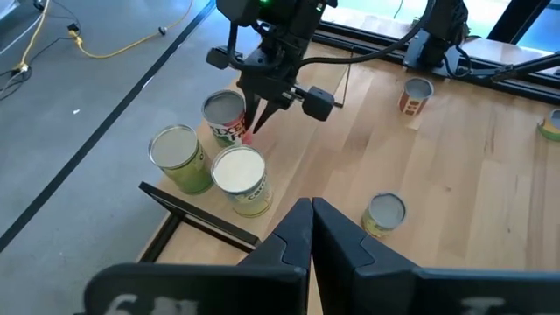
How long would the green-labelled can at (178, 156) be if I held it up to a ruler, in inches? Approximately 4.3 inches.
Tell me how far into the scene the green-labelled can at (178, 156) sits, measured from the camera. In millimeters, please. Approximately 371 millimeters.
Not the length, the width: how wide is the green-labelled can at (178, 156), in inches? Approximately 2.3 inches.
